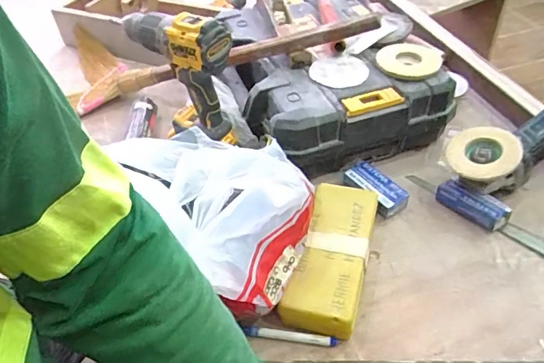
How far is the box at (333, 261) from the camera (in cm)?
60.6
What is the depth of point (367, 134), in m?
0.692
